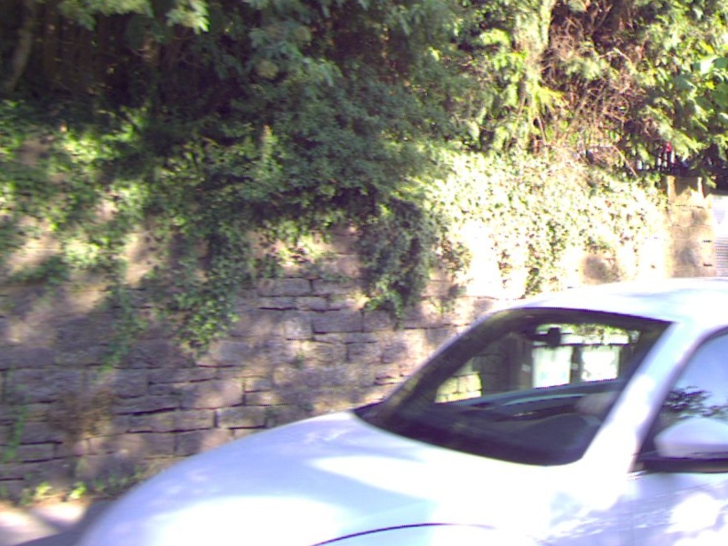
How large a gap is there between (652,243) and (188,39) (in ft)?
15.1

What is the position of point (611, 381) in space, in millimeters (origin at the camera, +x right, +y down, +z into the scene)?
(1182, 500, 4058)

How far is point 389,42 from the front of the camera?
6.44 metres

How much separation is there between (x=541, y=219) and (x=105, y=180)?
11.4ft

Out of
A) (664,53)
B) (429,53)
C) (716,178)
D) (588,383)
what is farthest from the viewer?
(716,178)

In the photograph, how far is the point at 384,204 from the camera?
6.85 meters

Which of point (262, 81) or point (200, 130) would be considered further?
point (200, 130)

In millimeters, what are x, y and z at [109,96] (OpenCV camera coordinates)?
(-1757, -1206, 6568)

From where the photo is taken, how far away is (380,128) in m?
6.55

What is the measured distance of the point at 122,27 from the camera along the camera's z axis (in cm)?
558

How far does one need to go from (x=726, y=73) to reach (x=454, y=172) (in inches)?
105

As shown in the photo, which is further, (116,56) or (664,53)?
(664,53)

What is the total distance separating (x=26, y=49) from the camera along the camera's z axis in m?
6.39

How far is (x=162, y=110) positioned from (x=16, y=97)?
2.99 ft

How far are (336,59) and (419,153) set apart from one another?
0.97 meters

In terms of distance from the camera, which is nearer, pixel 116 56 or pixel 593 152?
pixel 116 56

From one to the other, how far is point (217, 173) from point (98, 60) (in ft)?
3.94

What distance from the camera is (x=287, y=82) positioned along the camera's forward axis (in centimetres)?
623

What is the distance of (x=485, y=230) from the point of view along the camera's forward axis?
23.7 feet

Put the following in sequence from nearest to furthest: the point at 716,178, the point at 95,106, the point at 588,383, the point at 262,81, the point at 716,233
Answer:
the point at 588,383 → the point at 262,81 → the point at 95,106 → the point at 716,233 → the point at 716,178

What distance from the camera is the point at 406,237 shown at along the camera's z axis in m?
6.87

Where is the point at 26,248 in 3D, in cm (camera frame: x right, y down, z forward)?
(-206, -16, 589)

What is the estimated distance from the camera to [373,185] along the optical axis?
21.3 feet
